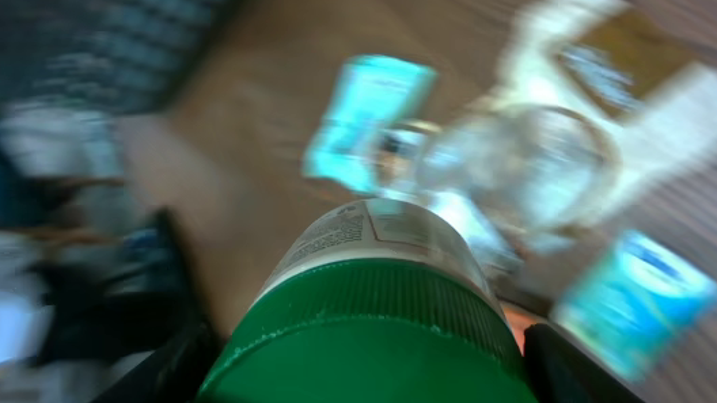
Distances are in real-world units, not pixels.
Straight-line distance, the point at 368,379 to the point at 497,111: 270mm.
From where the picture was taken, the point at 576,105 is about 271mm away.
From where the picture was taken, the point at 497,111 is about 303mm away.
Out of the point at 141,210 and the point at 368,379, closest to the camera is the point at 368,379.
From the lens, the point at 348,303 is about 71mm away.
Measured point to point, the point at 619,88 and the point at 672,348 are 160mm apart.
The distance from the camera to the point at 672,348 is 254mm.
